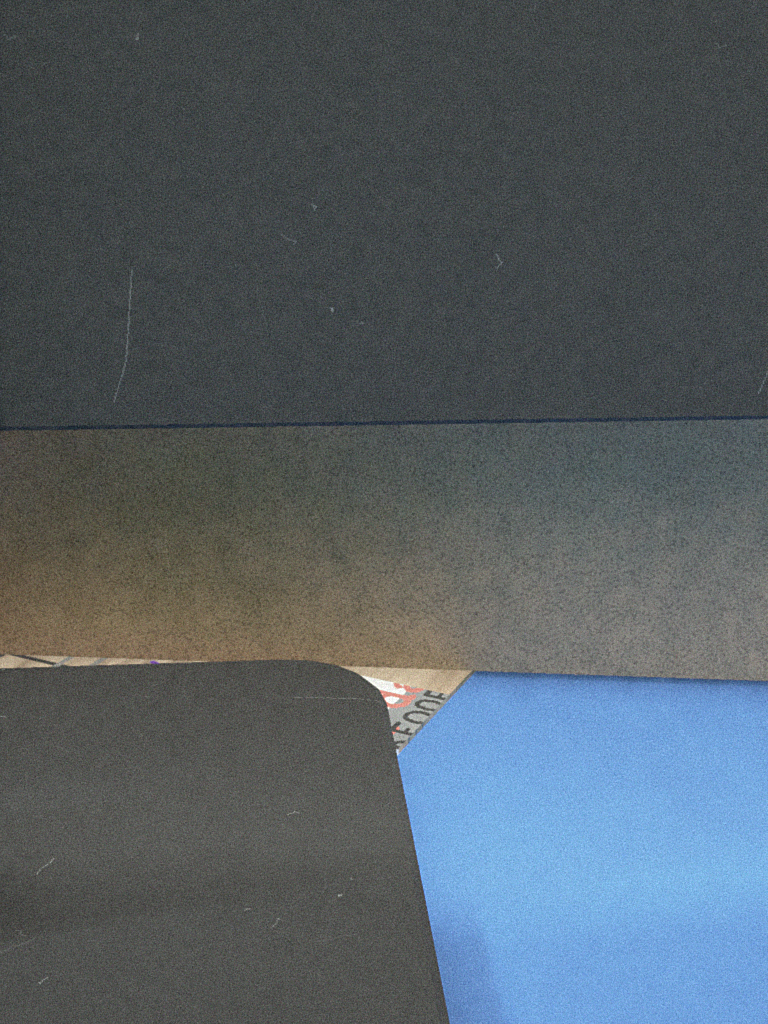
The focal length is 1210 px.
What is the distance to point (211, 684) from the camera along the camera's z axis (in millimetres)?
308

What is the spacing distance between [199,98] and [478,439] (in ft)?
0.469

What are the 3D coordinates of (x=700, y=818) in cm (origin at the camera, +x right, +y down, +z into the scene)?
(7.1, 6.9, 27.2)

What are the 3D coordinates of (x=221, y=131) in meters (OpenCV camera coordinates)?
(-0.026, -0.062, 0.197)

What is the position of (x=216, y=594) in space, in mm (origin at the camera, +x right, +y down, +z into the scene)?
(-47, 23, 338)

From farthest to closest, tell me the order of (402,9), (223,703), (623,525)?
1. (623,525)
2. (223,703)
3. (402,9)

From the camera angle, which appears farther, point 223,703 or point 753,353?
point 223,703

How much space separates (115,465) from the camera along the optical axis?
12.91 inches

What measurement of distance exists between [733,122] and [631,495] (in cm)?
13.2

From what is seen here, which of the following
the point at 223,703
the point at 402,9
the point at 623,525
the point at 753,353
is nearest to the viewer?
the point at 402,9

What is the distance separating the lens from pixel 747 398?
0.720ft

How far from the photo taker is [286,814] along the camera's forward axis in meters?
0.251

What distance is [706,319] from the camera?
0.703 ft

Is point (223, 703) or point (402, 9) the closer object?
point (402, 9)

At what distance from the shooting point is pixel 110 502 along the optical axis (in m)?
0.331

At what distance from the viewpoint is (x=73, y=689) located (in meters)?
0.305

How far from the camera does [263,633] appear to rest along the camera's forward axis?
0.340 meters

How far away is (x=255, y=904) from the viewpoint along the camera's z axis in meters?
0.222

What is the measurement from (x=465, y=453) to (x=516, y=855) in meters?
0.109

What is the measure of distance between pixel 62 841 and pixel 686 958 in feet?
0.402

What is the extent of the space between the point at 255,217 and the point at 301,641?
16.2 centimetres

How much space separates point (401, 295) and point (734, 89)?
6.5 cm

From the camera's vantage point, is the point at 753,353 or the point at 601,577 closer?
the point at 753,353
